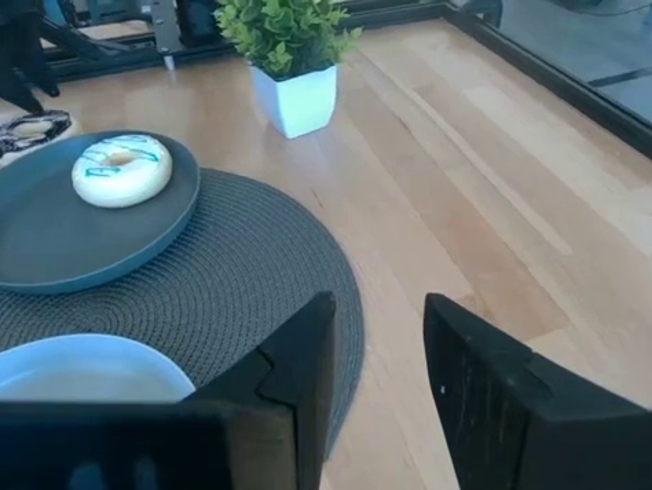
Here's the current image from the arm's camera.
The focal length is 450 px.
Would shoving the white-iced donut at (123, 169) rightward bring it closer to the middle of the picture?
yes
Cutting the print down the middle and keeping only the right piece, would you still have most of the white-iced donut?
no
